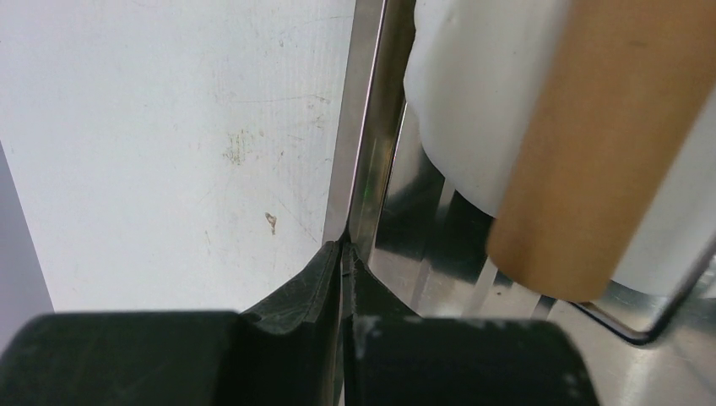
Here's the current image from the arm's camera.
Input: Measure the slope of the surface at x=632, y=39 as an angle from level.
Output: about 9°
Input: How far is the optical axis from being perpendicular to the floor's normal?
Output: about 56°
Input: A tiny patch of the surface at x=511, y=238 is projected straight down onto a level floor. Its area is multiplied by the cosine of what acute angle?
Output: about 38°
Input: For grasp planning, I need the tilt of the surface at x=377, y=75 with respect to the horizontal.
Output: about 6°
